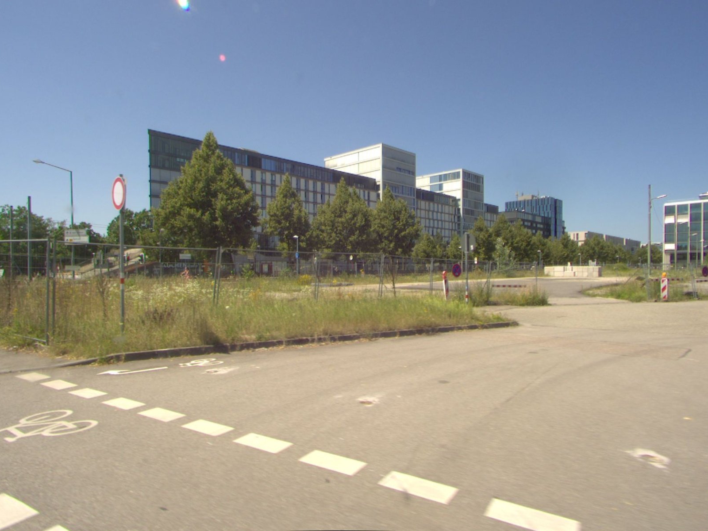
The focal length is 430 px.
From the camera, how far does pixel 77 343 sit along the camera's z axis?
7.40 meters

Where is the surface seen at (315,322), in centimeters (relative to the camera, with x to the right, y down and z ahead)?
(-91, 127, 1007)

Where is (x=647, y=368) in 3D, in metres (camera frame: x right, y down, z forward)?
(4.82, 1.63, 7.31)

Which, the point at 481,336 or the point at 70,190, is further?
the point at 70,190

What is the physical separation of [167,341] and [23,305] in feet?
13.1

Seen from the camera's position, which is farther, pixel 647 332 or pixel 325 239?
pixel 325 239

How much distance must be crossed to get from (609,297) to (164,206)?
36.1m

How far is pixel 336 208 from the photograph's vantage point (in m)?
57.3

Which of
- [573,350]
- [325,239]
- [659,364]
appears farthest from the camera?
[325,239]

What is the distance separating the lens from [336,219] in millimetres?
59997

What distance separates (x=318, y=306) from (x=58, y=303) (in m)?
5.77

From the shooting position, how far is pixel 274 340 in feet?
29.9

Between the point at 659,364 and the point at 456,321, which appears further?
the point at 456,321

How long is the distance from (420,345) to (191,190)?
3635 centimetres

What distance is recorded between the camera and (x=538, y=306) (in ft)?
68.3

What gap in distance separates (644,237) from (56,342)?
4894 cm

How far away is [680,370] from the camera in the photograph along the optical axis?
718 cm

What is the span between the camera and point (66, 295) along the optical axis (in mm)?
9516

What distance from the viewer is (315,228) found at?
192ft

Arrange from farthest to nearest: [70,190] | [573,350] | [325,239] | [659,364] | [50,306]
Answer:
[325,239] → [70,190] → [573,350] → [50,306] → [659,364]

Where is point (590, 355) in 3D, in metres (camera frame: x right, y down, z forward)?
(4.54, 1.68, 8.50)

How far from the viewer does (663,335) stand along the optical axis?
11.2m

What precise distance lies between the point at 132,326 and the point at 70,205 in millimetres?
35165
